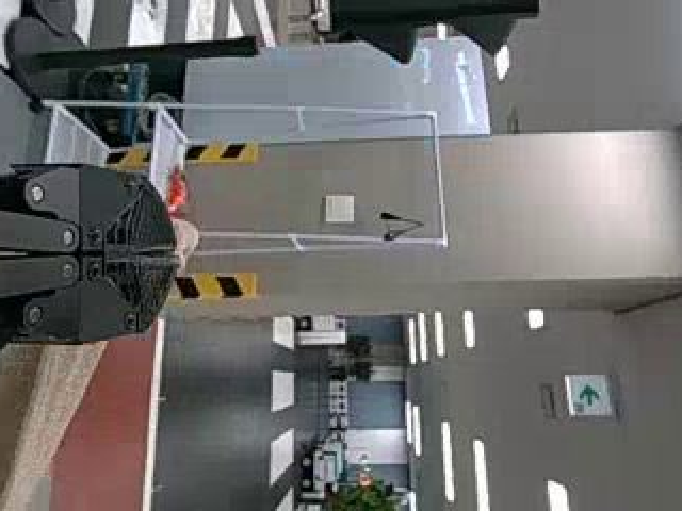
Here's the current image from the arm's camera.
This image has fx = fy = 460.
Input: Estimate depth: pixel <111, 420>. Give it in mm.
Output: 2288 mm
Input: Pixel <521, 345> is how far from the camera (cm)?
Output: 428.0 cm
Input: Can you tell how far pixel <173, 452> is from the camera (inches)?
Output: 120.0 in
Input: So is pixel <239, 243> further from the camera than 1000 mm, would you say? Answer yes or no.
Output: yes
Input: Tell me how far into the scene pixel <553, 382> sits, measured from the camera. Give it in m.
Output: 3.582 m
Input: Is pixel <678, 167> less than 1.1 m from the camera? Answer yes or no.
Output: no
